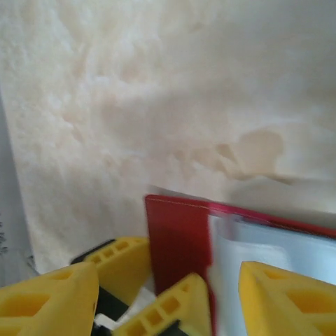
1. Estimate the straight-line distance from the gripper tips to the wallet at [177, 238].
4.1 inches in a straight line.
